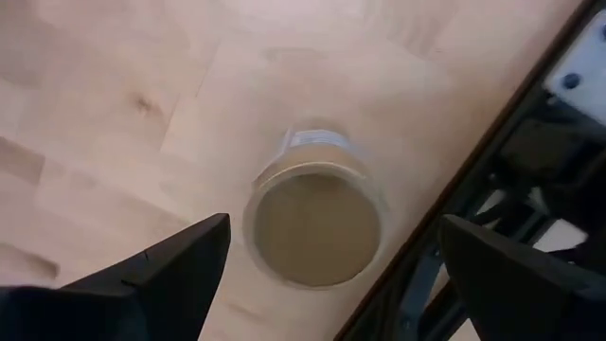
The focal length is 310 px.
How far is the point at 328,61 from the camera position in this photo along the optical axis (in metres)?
0.205

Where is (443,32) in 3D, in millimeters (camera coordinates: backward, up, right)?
(-198, 91, 90)

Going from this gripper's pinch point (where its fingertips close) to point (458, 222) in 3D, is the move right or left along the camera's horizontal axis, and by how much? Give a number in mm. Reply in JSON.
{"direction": "right", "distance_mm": 38}

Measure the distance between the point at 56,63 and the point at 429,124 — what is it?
262 mm

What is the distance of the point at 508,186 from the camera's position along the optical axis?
0.672 ft

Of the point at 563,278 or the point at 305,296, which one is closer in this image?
the point at 563,278

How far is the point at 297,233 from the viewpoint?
125 mm

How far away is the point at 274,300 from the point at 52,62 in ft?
0.814

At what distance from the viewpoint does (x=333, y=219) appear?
12.2cm

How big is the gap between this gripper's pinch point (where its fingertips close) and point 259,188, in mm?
32

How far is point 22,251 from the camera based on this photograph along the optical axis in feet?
0.855

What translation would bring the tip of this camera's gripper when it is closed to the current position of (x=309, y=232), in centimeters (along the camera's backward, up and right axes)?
(-1.6, -0.5, -0.9)

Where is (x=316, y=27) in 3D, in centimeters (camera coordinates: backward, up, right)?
(-19.8, 9.4, 0.8)

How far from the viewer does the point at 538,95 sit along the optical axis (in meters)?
0.187

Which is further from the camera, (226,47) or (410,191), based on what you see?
(410,191)

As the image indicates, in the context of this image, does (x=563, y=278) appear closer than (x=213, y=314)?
Yes

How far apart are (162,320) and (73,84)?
8.53 inches

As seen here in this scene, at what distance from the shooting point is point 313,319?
0.926 feet

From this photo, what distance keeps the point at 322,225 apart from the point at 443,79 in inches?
5.83

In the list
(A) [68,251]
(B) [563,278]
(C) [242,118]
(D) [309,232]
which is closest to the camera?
(B) [563,278]

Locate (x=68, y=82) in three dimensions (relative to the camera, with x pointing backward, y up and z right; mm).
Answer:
(-212, 63, -164)

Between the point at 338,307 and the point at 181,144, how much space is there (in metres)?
0.194

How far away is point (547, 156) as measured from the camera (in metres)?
0.158

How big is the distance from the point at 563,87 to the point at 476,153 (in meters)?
0.062

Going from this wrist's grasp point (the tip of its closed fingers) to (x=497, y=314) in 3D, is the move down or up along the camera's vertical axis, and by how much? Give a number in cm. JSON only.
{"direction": "down", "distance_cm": 1.8}

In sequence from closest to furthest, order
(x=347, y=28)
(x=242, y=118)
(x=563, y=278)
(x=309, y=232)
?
(x=563, y=278) < (x=309, y=232) < (x=347, y=28) < (x=242, y=118)

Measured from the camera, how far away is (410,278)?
0.226 m
